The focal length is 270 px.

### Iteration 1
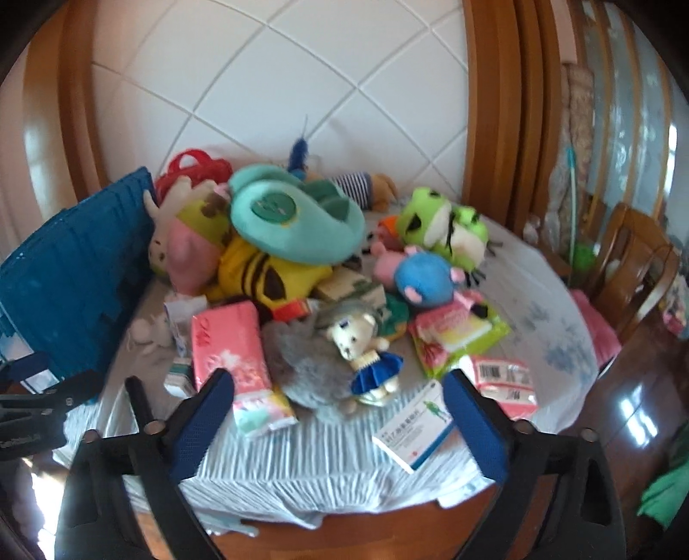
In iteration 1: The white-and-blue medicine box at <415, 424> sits 29.5 cm from the camera.

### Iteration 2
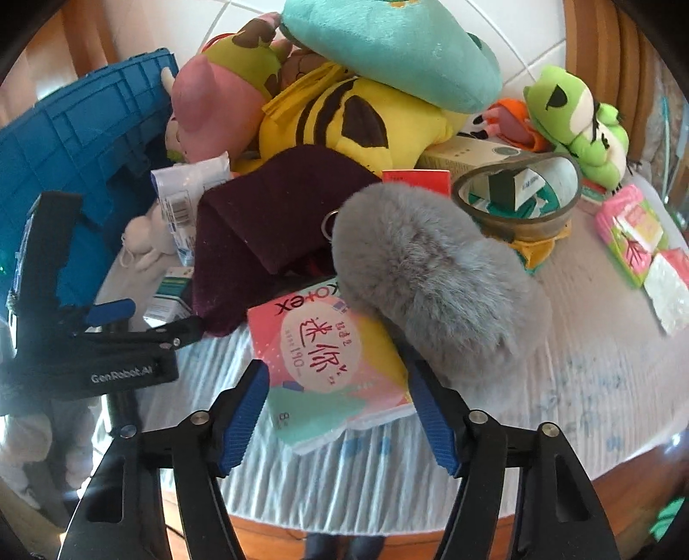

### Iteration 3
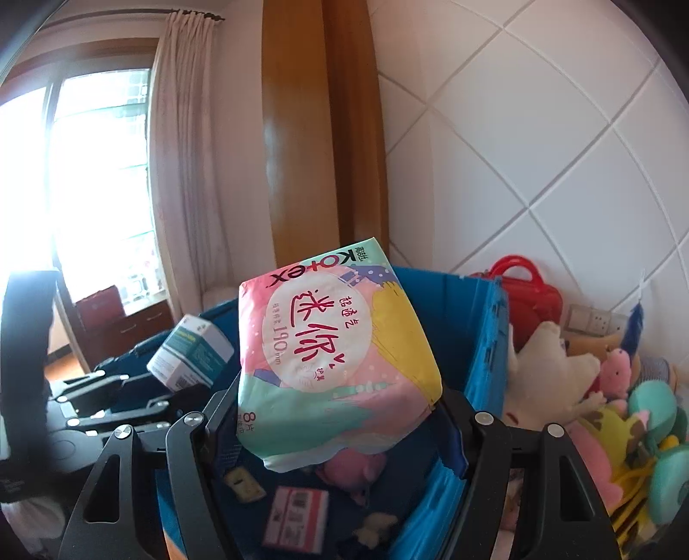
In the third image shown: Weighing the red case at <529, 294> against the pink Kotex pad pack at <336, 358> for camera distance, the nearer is the pink Kotex pad pack.
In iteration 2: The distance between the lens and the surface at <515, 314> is 9.4 cm.
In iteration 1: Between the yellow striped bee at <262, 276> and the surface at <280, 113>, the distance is 70.5 cm.
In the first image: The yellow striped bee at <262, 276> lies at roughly 40.8 cm from the camera.
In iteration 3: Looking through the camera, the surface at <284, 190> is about 84.0 cm away.
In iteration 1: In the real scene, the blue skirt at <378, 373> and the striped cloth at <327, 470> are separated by 13.8 cm, point to point.
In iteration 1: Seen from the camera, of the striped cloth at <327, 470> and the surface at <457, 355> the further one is the surface at <457, 355>.
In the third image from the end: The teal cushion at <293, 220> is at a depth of 34.0 cm.
